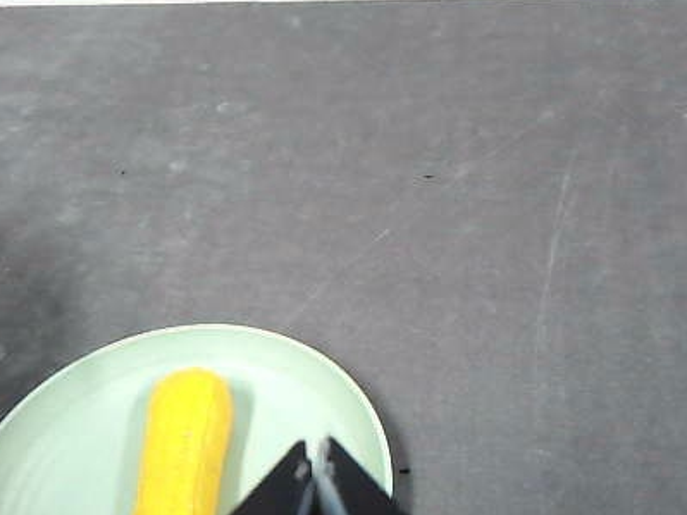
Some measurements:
Any idea how far the plate at 47,486 is from the spot at pixel 379,434, in mm? Reply in plain English.
Answer:
Straight-line distance, the plate at 47,486 to the spot at pixel 379,434: 165 mm.
Where along the depth axis is the corn at 179,476, counting from the camera, in mm? Use a full sentence.
Answer:
The corn at 179,476 has a depth from the camera of 332 mm.
What's the 3D distance the spot at pixel 283,250 to the corn at 179,476, in mm? Use a full sentence.
Answer:
The direct distance between the spot at pixel 283,250 and the corn at 179,476 works out to 202 mm.
In the actual world, the spot at pixel 388,40 is how far from the spot at pixel 11,355, in mm? Use a full sentence.
Answer:
In the real scene, the spot at pixel 388,40 and the spot at pixel 11,355 are separated by 432 mm, point to point.
Camera distance of the plate at 47,486, in mm? Use a full sentence.
Answer:
The distance from the camera to the plate at 47,486 comes out to 371 mm.
Estimate depth: the spot at pixel 283,250. Use mm. Use a full sentence.
Answer:
Judging by eye, the spot at pixel 283,250 is 505 mm from the camera.
